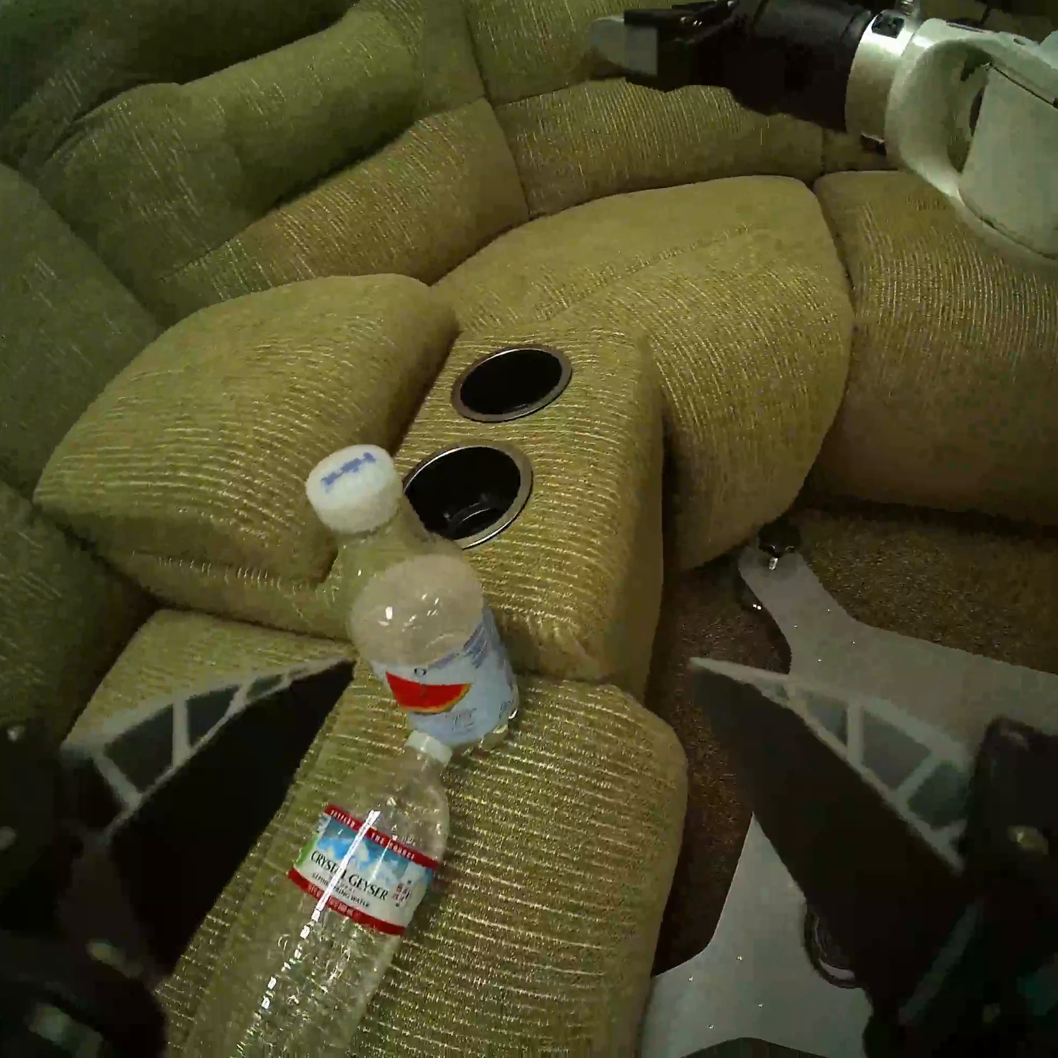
Choose which is longer in real life, the white-capped bottle at (x=410, y=604) or the white cap at (x=353, y=490).
The white-capped bottle

Measured from the camera's view, what's the offset of the white cap at (x=353, y=490) from the white-capped bottle at (x=410, y=604) in left/right, up/down and forward/back? No need to be exact.
Left: 1 centimeter, then up: 5 centimeters, then back: 3 centimeters

